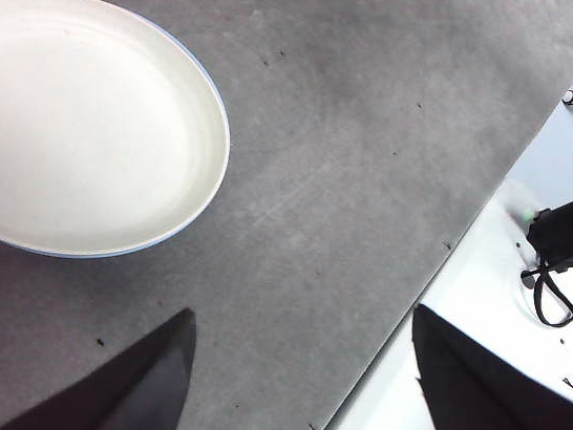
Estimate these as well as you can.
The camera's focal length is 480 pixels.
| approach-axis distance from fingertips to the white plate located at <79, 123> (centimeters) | 22.0 |
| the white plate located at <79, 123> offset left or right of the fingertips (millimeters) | 155 left |
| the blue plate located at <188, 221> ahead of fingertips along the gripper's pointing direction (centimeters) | 17.5 |
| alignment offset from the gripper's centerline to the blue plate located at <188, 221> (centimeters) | 7.6 left, then 4.4 down |
